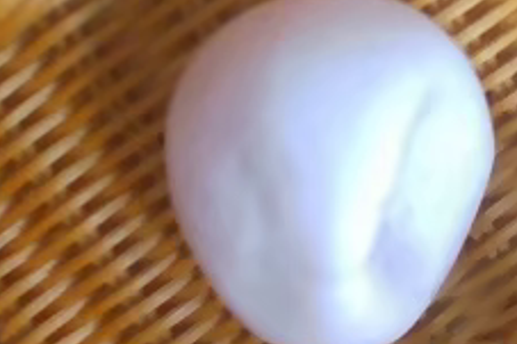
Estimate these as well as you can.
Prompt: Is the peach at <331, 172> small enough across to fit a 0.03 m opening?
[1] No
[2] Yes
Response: 1

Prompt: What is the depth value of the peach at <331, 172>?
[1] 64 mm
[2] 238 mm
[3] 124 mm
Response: 2

